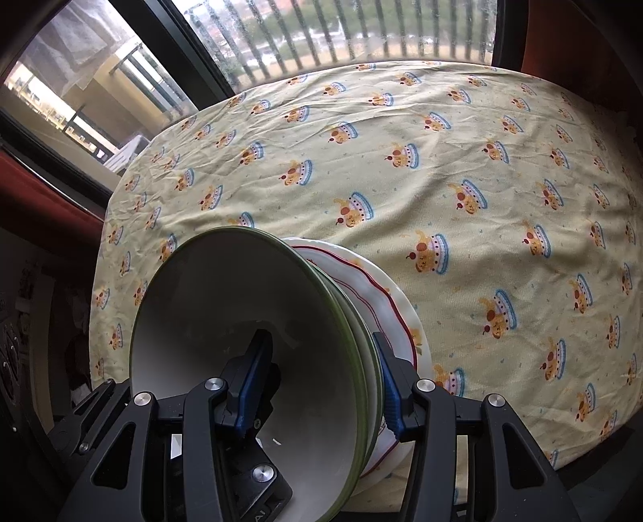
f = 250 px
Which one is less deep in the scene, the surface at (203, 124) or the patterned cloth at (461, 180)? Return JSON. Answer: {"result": "patterned cloth at (461, 180)"}
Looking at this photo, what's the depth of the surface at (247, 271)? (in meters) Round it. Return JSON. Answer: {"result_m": 0.11}
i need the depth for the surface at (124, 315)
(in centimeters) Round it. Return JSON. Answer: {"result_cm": 28}
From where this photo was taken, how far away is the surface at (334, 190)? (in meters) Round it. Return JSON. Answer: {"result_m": 0.24}
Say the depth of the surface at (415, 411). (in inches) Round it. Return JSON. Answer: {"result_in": 3}
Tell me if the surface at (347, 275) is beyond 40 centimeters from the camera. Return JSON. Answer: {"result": false}
